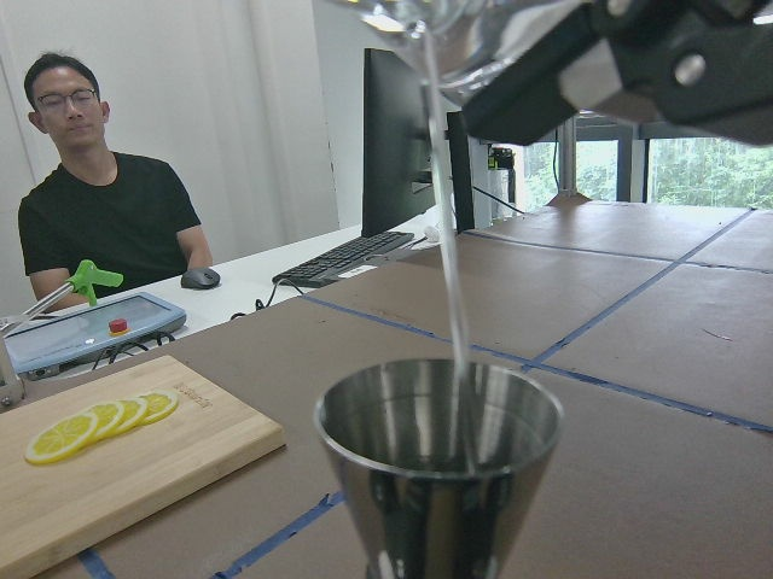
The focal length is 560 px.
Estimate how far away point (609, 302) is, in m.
0.702
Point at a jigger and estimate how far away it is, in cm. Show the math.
Location: (439, 513)
Opposite edges: (333, 469), (544, 469)
Apparent size = 544 - 333 = 211 px
Actual size ≈ 4.2 cm
Distance from the camera = focal length · actual size / apparent size = 560 · 4.2 / 211 = 11.1 cm
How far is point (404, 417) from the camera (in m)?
0.136
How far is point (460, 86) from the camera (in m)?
0.127
